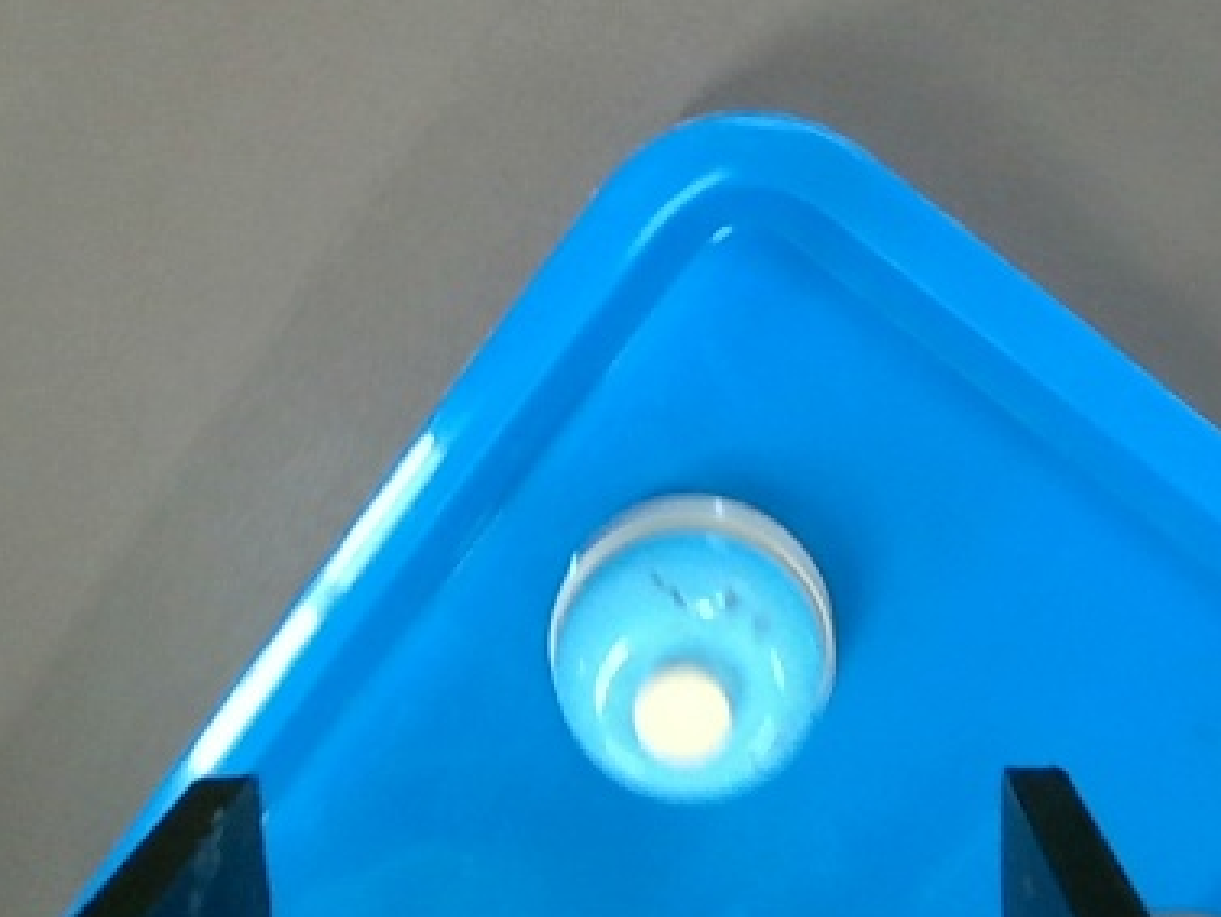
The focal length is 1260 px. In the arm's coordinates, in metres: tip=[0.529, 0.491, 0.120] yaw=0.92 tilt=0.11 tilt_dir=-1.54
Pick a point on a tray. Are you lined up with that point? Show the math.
Tray: pixel (1128, 400)
Going straight down, the gripper lands at: (697, 539)
Gap right in the image ≈ 0.086 m
Gap up in the image ≈ 0.031 m
Image right, in the arm's axes = (cos(yaw), sin(yaw)) = (cos(0.92), sin(0.92)) = (0.606, 0.796)
Image up, in the arm's axes = (-sin(yaw), cos(yaw)) = (-0.796, 0.606)
Move = gap right * image right + gap up * image up = 0.086 * (0.606, 0.796) + 0.031 * (-0.796, 0.606) = (0.027, 0.087) m
Target = tip + move = (0.529, 0.491) + (0.027, 0.087) = (0.556, 0.578) m
Length of the move = sqrt(0.027^2 + 0.087^2) = 0.091 m
Lined up (within 0.02 m)? 0.091 >= 0.02, so no
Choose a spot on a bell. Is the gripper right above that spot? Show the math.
Bell: pixel (697, 652)
Going straight down, the gripper lands at: (697, 539)
Gap right in the image ≈ 0.001 m
Gap up in the image ≈ -0.018 m
Image right, in the arm's axes = (cos(yaw), sin(yaw)) = (cos(0.92), sin(0.92)) = (0.606, 0.796)
Image up, in the arm's axes = (-sin(yaw), cos(yaw)) = (-0.796, 0.606)
Move = gap right * image right + gap up * image up = 0.001 * (0.606, 0.796) + (-0.018) * (-0.796, 0.606) = (0.015, -0.010) m
Target = tip + move = (0.529, 0.491) + (0.015, -0.010) = (0.544, 0.481) m
Length of the move = sqrt(0.015^2 + (-0.010)^2) = 0.018 m
Lined up (within 0.02 m)? 0.018 < 0.02, so yes
